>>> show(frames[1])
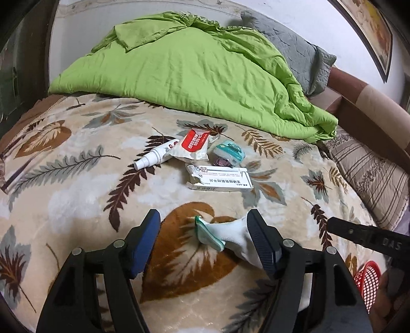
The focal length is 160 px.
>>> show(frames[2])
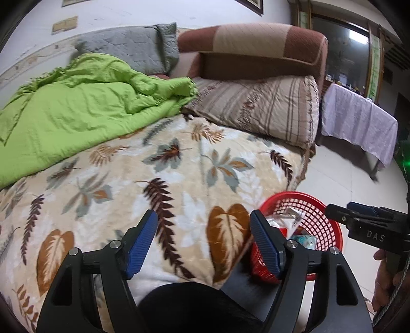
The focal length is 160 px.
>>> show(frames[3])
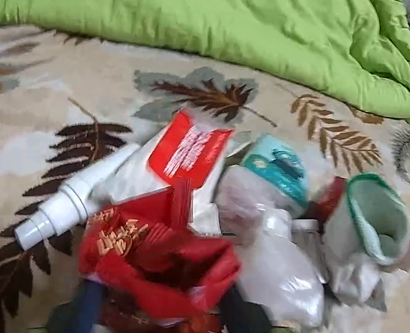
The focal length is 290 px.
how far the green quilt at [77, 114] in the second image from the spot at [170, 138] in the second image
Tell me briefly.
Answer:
Estimated: 0.436 m.
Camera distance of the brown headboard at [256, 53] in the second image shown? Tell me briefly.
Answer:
0.571 m.
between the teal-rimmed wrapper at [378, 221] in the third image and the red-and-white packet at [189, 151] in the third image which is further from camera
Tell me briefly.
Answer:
That's the red-and-white packet.
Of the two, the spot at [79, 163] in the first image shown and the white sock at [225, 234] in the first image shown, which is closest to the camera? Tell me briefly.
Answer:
The white sock at [225, 234] in the first image shown is nearer.
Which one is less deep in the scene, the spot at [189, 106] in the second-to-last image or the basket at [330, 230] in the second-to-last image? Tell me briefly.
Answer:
The basket at [330, 230] in the second-to-last image is nearer the lens.
